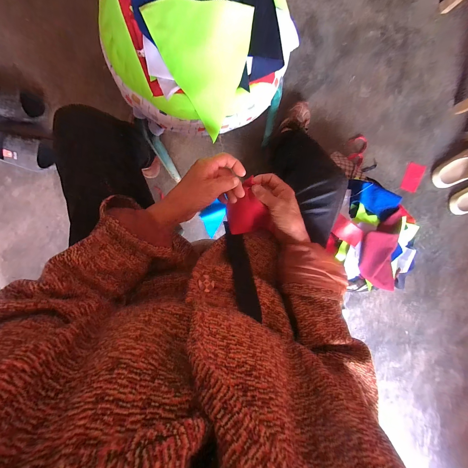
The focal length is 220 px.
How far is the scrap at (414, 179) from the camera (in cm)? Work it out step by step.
Endpoints: (417, 163), (407, 192)
Real span ~ 11.0 cm
Apparent span = sqrt((417 - 407)**2 + (192 - 163)**2) = 31 px
Depth = focal length * real span / apparent span = 220 * 11.0 / 31 = 78.1 cm
